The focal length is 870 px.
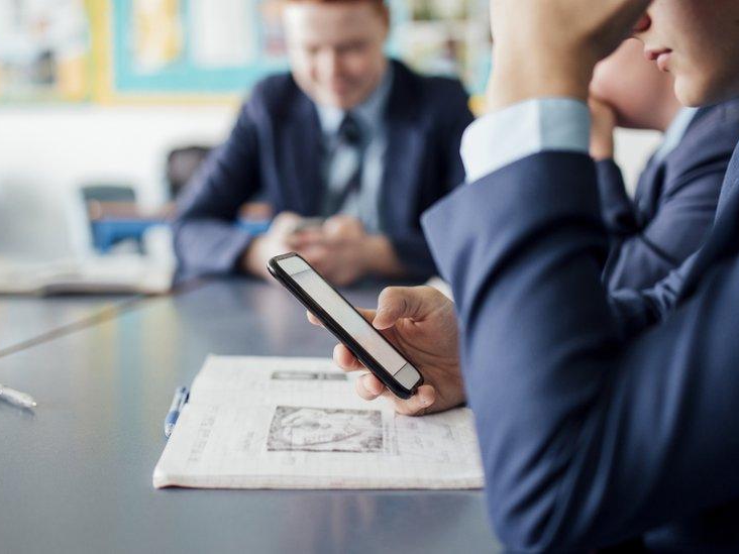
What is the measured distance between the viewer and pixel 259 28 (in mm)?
4232

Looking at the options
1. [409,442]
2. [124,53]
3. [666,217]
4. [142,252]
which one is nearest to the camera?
[409,442]

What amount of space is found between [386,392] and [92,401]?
305 mm

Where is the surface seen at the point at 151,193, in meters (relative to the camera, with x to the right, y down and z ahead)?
(-1.12, -0.43, 4.49)

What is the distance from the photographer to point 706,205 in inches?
42.3

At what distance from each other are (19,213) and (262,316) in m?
3.73

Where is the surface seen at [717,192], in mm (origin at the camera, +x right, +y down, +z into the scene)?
(418, -102, 1040)

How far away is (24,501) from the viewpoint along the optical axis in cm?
61

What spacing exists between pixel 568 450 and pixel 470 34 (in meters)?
3.77

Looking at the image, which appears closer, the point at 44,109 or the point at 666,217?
the point at 666,217

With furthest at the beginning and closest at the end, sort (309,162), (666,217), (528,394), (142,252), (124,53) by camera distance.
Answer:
(124,53) > (142,252) > (309,162) > (666,217) > (528,394)

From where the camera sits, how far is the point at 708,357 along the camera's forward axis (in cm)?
47

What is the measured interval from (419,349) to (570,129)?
35cm

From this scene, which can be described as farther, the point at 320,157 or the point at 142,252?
the point at 142,252

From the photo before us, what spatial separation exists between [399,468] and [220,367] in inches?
13.9

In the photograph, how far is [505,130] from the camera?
0.54m

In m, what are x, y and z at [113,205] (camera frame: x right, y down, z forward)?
(-1.03, -0.29, 3.52)

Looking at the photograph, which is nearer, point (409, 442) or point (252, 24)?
point (409, 442)

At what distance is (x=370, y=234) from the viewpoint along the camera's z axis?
5.74ft

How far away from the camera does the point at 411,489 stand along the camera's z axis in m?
0.64

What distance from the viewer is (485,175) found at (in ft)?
1.78

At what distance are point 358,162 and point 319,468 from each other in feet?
4.74

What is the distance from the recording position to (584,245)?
1.69ft
